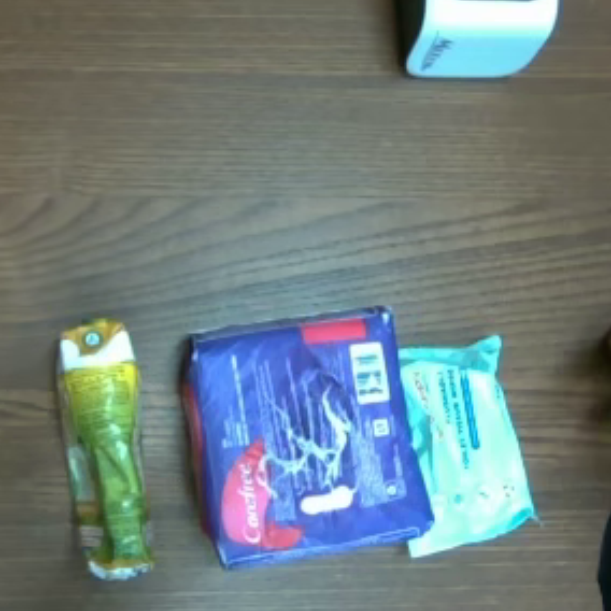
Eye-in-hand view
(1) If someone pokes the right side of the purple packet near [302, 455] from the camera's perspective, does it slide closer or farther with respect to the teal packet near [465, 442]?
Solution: farther
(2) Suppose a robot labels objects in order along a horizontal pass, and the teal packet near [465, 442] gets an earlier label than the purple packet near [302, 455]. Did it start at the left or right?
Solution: right
